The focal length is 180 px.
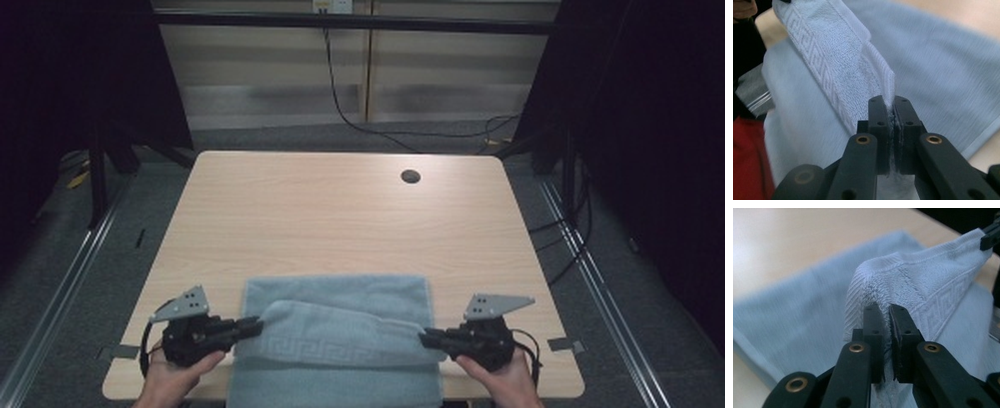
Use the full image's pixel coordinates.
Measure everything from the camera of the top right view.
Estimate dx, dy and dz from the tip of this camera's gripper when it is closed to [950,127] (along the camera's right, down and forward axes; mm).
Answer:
(70, 21, 61)

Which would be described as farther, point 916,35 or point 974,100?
point 916,35

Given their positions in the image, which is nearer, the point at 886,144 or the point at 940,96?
the point at 886,144

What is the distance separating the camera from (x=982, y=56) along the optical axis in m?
0.20

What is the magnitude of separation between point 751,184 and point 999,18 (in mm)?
378

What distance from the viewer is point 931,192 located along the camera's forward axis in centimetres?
6.3

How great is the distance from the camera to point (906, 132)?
77 mm

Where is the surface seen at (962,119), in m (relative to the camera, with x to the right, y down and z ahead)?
(0.093, 0.019, 0.173)

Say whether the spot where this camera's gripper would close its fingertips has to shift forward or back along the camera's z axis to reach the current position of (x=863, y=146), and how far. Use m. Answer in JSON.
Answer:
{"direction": "back", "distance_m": 0.045}

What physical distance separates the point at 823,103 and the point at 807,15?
0.428 ft

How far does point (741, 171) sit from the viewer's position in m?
0.23

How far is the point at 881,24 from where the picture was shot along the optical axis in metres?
0.28

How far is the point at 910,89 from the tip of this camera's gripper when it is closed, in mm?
107

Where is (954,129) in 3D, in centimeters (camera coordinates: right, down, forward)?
(8.4, 2.8, 17.1)

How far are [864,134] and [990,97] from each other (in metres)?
0.16

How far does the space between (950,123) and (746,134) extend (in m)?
0.29

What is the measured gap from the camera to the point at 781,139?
230 millimetres

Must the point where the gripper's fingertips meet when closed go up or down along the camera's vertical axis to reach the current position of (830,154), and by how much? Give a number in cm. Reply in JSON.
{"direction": "down", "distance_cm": 5.2}

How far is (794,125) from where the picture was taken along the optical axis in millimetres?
228

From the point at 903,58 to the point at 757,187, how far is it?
0.24 meters

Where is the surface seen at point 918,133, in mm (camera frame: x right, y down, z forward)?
(22, 14, 77)

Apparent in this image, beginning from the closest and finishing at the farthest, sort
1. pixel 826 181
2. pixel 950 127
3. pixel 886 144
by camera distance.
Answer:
pixel 826 181
pixel 886 144
pixel 950 127

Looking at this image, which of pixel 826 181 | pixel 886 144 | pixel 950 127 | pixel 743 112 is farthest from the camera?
pixel 743 112

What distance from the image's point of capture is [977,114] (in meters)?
0.17

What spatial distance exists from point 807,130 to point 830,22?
0.14 meters

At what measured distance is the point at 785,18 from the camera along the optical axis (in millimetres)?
259

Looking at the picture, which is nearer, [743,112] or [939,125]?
[939,125]
